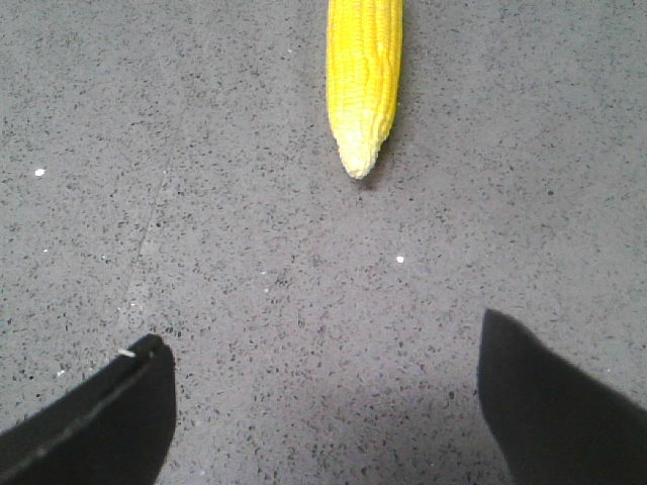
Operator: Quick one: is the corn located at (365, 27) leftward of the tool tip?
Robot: No.
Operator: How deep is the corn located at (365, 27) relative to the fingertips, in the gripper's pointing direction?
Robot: 238 mm.
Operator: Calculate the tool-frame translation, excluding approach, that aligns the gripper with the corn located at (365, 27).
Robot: Right 23 mm, up 80 mm.
